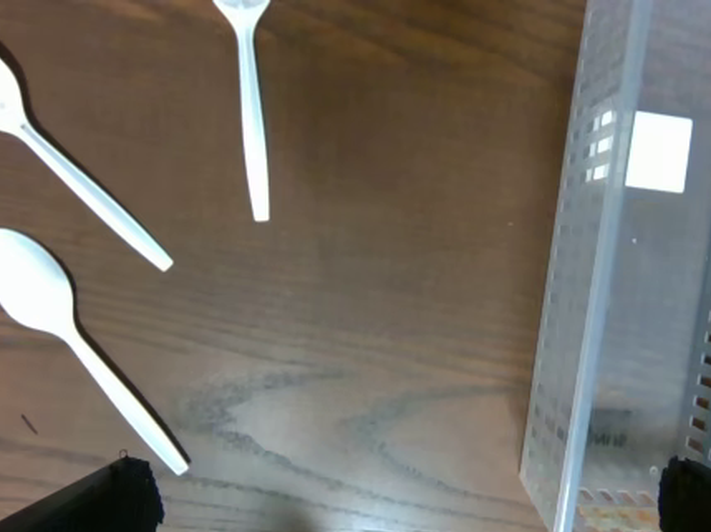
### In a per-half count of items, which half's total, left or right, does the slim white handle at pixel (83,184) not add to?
right

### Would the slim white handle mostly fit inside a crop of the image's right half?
no

